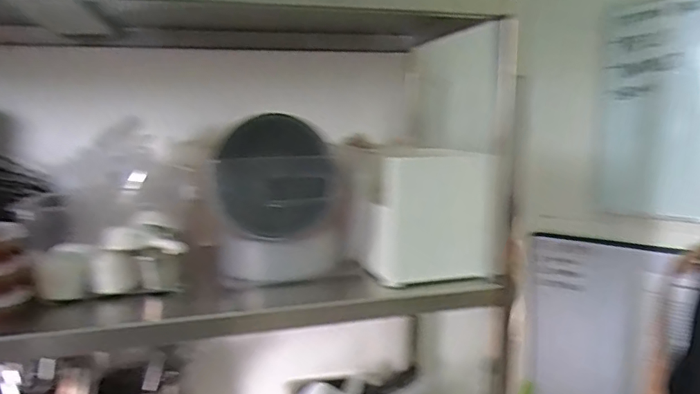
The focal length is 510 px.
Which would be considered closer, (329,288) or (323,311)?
(323,311)

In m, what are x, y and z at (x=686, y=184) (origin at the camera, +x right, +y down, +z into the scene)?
(0.498, -0.018, 0.754)

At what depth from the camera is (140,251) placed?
1.831 feet

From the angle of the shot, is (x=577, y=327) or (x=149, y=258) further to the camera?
(x=577, y=327)

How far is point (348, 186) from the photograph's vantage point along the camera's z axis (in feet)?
1.993

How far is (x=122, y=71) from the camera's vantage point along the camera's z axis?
2.703 feet

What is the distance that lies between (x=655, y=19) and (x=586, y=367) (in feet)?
1.903

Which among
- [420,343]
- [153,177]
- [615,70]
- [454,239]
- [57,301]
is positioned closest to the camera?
[57,301]

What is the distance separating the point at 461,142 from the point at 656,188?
30.2 cm

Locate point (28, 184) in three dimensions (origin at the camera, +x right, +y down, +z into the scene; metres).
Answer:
(-0.440, -0.017, 0.698)

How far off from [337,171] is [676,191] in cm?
53.1

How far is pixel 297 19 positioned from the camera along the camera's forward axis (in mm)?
753

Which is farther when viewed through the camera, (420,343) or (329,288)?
(420,343)

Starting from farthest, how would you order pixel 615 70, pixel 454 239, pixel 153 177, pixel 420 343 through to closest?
pixel 420 343, pixel 615 70, pixel 153 177, pixel 454 239

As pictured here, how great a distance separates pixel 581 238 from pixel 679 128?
22.8 cm

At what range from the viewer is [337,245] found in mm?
629

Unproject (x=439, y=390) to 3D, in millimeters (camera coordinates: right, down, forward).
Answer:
(167, 360, 950)

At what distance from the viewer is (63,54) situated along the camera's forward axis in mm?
669

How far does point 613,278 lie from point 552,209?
149 mm

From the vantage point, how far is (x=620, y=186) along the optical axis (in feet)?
2.665

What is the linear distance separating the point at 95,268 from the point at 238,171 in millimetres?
182

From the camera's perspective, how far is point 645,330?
801mm

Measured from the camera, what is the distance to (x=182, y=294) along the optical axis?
57.3 cm
